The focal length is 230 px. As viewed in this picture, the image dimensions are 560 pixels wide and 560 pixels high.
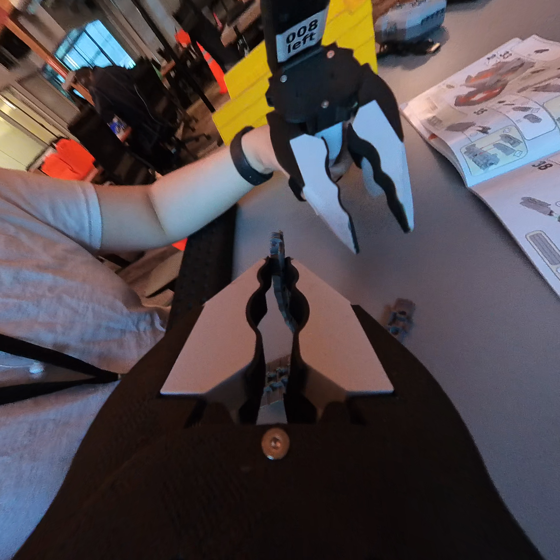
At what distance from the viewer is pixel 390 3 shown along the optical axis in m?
2.192

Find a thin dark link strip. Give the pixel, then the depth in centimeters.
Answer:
(280, 290), 13.9 centimeters

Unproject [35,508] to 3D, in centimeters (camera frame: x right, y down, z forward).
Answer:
(-20.6, 19.2, 19.8)

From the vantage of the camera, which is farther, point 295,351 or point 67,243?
point 67,243

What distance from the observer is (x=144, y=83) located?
8.201ft

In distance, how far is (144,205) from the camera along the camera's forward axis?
0.374m

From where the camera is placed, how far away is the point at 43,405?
0.221 meters

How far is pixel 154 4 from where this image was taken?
442.8cm

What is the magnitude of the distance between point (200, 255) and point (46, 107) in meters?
7.049

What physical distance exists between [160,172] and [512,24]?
3.295 meters

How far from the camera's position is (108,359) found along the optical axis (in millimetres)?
280

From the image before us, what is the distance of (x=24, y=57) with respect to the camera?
14.439ft

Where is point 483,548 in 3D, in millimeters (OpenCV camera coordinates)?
(33, 43, 38)

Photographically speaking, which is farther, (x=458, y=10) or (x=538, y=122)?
(x=458, y=10)

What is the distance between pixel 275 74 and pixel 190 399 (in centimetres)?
23.9

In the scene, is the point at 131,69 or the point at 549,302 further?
the point at 131,69

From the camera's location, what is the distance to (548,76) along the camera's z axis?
7.93 inches
